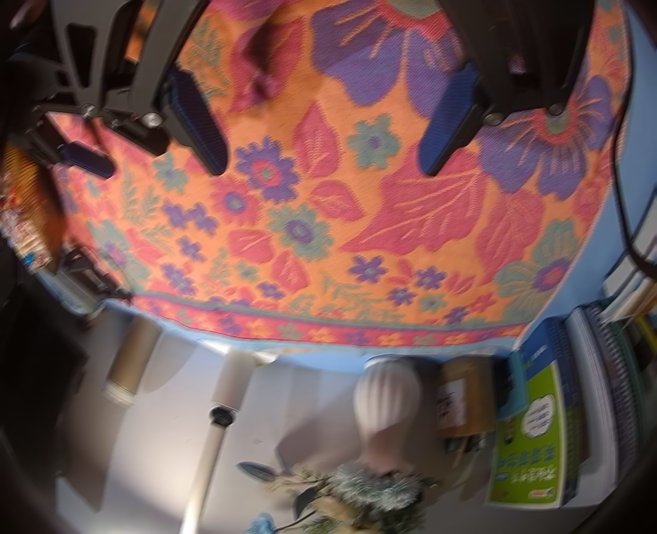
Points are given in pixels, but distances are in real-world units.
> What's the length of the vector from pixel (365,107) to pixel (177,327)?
365 mm
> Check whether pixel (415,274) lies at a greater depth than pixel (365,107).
Yes
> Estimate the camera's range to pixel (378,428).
250 mm
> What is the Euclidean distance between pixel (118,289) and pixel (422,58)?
488 mm
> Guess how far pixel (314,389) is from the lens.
378 mm
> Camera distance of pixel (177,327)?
310 mm
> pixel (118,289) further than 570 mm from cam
No
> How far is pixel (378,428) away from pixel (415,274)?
217 mm
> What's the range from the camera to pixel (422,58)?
88 mm
